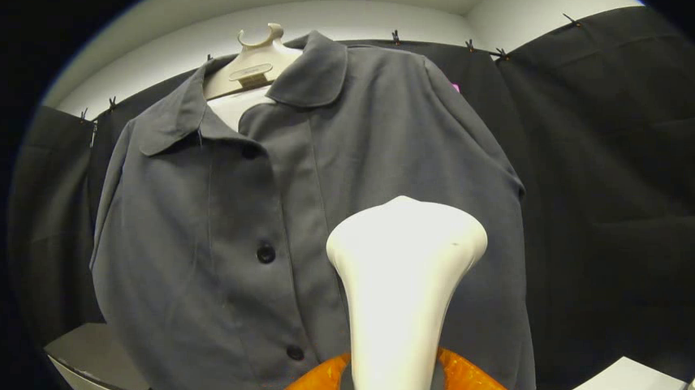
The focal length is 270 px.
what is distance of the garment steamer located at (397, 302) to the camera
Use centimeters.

Roughly 10.6 cm from the viewpoint.

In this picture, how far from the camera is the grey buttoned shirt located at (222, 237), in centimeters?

19.6 cm or so.

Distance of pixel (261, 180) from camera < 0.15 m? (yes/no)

No

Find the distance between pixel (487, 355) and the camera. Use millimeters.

About 158 mm from the camera.

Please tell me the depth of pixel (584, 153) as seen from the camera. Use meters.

Approximately 0.667 m.

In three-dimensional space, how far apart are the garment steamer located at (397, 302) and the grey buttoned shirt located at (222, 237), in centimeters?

Roughly 15.4 cm.

